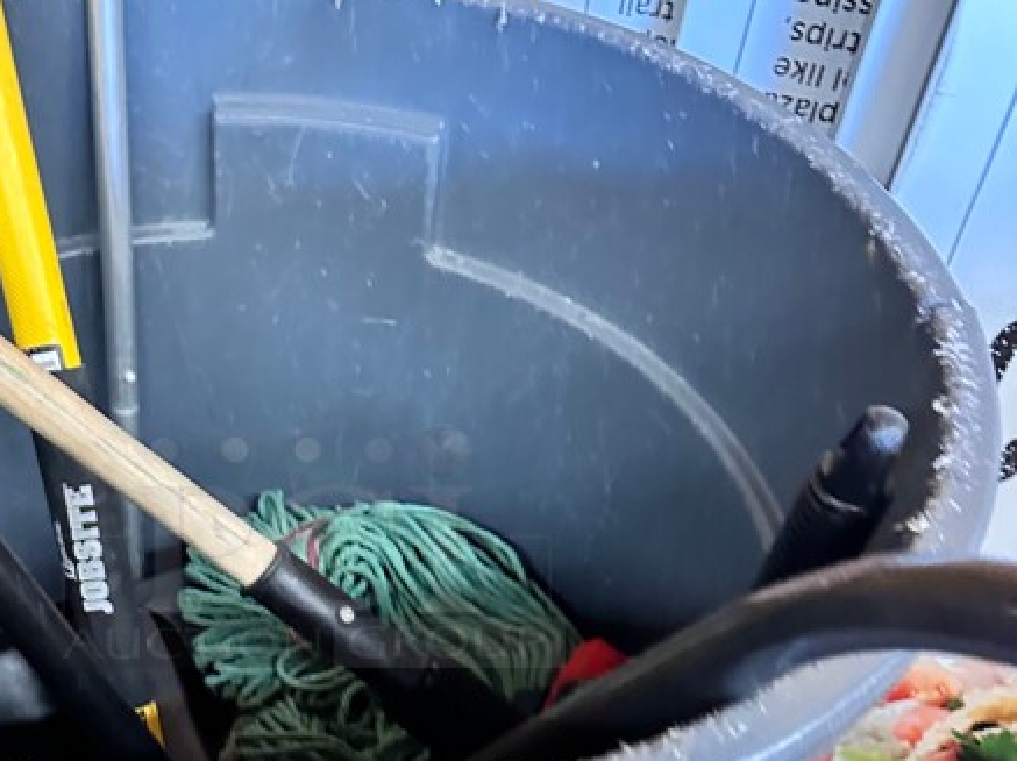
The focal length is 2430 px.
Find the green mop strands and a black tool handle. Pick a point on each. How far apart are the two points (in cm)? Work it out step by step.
Green mop strands: at (408, 592), depth ~ 136.3 cm
Black tool handle: at (94, 559), depth ~ 124.1 cm
Offset across the image ~ 16.7 cm
Depth offset = 136.3 - 124.1 = 12.2 cm
Straight-line distance = sqrt(offset across the image**2 + depth offset**2) = sqrt(16.7**2 + 12.2**2) = 20.7 cm
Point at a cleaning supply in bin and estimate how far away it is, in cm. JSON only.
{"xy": [112, 452], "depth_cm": 106.6}
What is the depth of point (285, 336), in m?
1.339
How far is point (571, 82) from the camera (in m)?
1.184
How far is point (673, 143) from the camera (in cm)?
116.3
